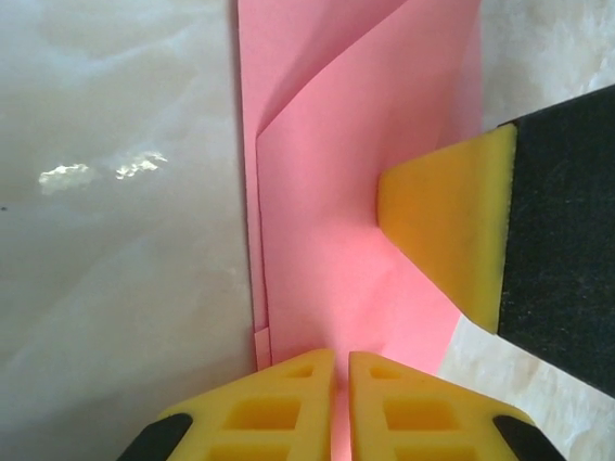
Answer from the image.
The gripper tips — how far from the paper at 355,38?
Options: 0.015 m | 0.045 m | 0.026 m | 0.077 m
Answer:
0.077 m
